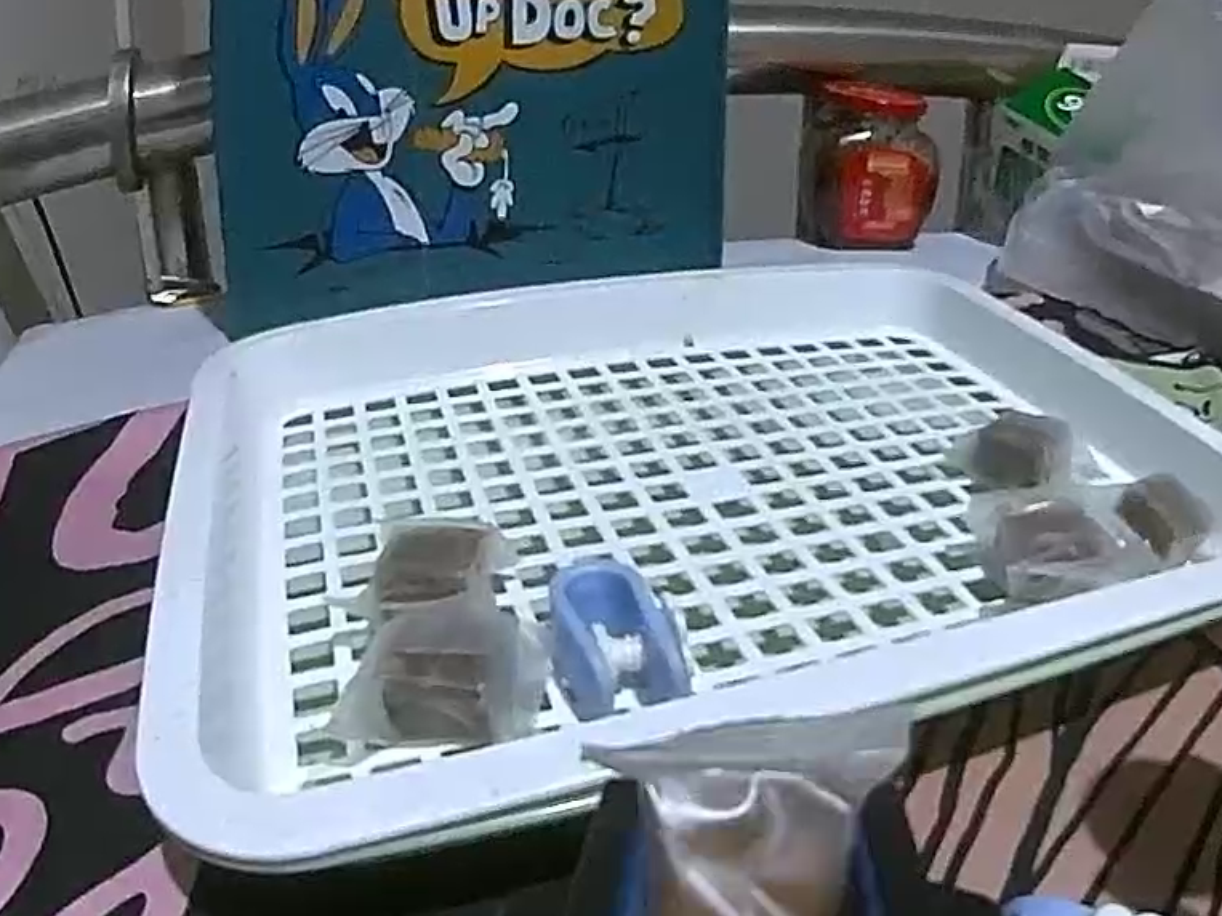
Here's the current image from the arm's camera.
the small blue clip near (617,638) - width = 2.7 centimetres
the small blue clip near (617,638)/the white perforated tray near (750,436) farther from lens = the white perforated tray
